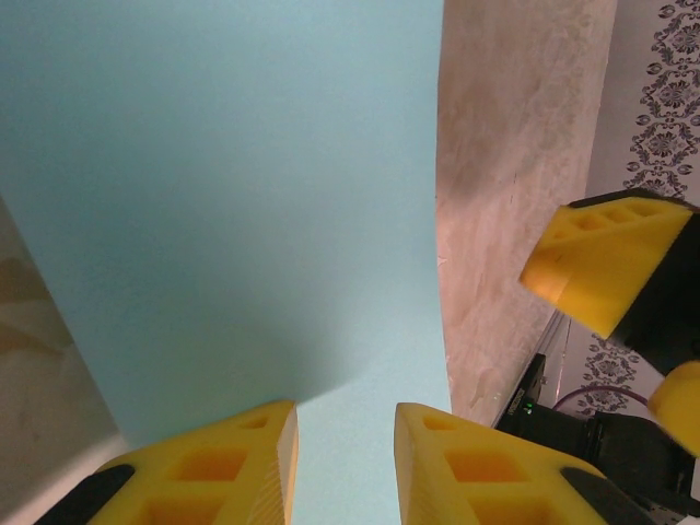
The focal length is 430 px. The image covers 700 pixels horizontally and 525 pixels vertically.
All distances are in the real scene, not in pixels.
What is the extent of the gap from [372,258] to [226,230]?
6.9 centimetres

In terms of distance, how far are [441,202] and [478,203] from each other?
51 millimetres

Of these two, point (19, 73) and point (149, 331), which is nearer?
point (19, 73)

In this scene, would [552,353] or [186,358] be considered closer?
[186,358]

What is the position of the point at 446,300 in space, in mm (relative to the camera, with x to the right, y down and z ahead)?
(57, 19, 235)

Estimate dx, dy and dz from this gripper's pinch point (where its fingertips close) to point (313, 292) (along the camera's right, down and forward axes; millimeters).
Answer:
(-10, -26, 43)

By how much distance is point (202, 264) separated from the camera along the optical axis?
0.329 ft

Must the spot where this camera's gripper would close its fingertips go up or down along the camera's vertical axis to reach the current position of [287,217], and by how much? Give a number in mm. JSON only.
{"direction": "up", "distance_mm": 48}

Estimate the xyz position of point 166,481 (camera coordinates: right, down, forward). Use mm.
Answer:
(-25, 31, 61)

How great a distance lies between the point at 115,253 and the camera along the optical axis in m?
0.08

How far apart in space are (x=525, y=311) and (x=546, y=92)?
196mm

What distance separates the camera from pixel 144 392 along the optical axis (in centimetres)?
9.4

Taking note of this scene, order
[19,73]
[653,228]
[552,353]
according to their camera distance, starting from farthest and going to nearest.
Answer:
[552,353]
[653,228]
[19,73]

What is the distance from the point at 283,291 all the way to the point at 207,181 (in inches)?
1.63

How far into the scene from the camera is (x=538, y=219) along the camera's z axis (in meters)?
0.37

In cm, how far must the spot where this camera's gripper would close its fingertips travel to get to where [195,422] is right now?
3.9

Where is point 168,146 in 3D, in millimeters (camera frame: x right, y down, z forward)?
(-36, -25, 87)

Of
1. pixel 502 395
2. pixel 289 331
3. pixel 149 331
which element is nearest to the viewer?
pixel 149 331

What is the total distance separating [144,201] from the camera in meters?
0.09

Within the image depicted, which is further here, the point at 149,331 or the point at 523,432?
the point at 523,432

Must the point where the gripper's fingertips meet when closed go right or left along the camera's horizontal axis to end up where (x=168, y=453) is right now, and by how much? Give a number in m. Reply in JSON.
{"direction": "left", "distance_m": 0.029}

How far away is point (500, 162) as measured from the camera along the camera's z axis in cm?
25.9

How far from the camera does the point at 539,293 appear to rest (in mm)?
156

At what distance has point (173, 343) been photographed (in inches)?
3.84

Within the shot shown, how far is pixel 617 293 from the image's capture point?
6.43 inches

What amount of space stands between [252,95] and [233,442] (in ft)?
0.25

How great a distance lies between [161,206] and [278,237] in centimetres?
3.6
